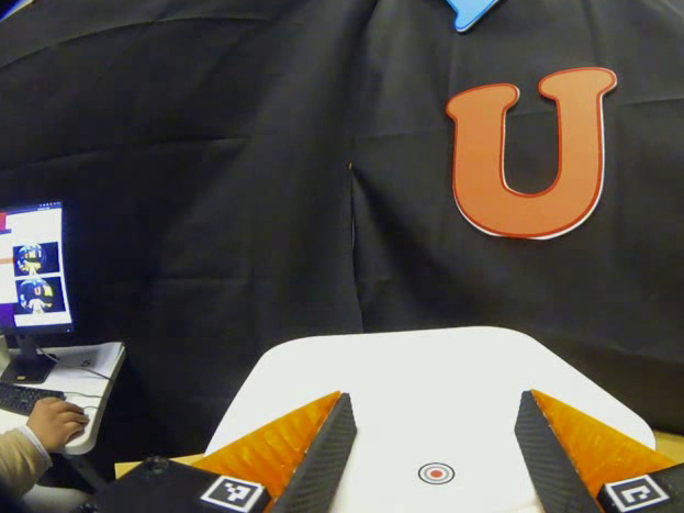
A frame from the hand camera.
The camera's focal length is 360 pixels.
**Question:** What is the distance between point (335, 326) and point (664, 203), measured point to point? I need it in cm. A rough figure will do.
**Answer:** It's about 69 centimeters.

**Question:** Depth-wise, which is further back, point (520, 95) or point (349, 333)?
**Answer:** Point (349, 333), by depth.

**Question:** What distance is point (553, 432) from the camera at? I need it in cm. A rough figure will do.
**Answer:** The camera is 9 centimeters from point (553, 432).

